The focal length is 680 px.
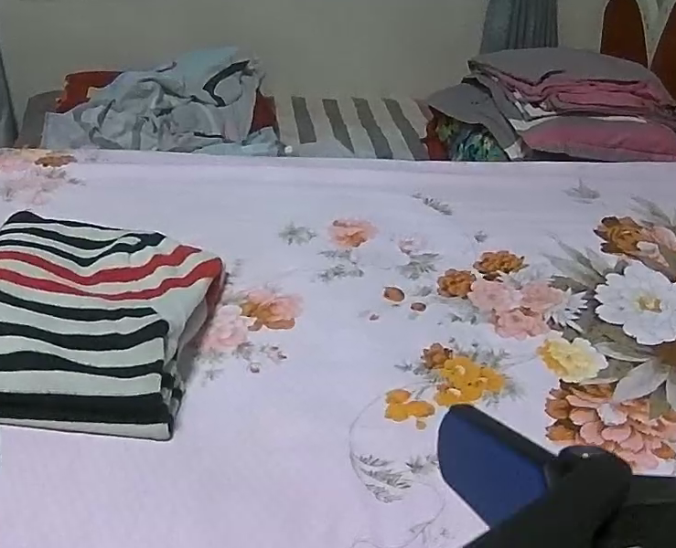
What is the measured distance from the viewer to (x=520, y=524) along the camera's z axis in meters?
0.07

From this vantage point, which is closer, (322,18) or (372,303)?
(372,303)

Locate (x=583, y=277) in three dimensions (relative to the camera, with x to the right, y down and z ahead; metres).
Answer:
(0.272, 0.005, 0.719)

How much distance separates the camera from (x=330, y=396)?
1.747 ft

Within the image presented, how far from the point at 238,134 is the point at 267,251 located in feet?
3.66

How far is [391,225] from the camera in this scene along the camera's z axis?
0.81m

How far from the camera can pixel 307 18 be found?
85.33 inches

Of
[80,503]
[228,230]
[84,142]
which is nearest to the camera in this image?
[80,503]

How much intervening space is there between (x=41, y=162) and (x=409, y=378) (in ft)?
2.07

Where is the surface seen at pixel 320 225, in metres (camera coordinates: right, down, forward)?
(-0.020, -0.057, 0.796)

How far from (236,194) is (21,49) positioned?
1697 millimetres

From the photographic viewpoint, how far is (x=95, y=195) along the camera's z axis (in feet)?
2.68

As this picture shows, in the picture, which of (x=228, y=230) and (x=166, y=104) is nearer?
(x=228, y=230)

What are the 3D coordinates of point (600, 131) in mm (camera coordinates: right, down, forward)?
(578, -298, 1383)

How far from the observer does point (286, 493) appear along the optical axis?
0.44m

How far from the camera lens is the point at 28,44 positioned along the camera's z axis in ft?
6.81

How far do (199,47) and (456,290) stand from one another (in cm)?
175.6

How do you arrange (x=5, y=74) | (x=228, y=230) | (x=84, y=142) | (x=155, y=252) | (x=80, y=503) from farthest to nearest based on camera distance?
(x=5, y=74), (x=84, y=142), (x=228, y=230), (x=155, y=252), (x=80, y=503)

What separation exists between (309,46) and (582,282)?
5.631 ft

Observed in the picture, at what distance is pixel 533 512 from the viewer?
7.7cm

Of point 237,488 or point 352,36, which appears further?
point 352,36

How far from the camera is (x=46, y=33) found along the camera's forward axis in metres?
2.07

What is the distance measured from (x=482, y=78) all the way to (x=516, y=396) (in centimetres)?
136.1
